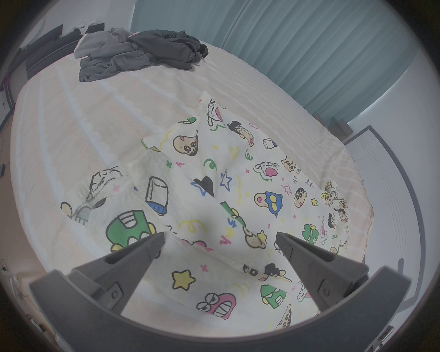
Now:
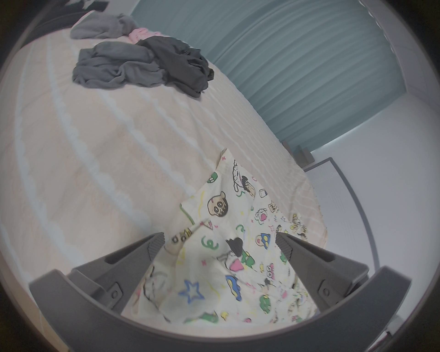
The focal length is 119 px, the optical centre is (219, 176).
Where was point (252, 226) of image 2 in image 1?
[247, 178]
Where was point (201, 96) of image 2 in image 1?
[195, 68]
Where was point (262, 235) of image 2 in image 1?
[268, 194]
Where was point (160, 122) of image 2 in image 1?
[142, 87]
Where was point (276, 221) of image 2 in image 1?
[296, 182]
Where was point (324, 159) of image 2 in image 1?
[363, 128]
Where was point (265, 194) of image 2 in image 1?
[274, 146]
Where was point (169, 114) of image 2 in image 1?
[152, 81]
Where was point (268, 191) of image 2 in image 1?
[284, 148]
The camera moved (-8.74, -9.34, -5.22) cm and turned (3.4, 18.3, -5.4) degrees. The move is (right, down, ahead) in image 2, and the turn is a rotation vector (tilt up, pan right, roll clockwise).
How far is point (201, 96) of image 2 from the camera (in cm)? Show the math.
Same point in image 1: (195, 68)
Lens distortion: too large to triangulate
Depth ~ 35.0 cm
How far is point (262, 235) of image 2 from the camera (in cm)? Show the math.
Same point in image 1: (268, 194)
Lens distortion: too large to triangulate
Depth ~ 25.4 cm
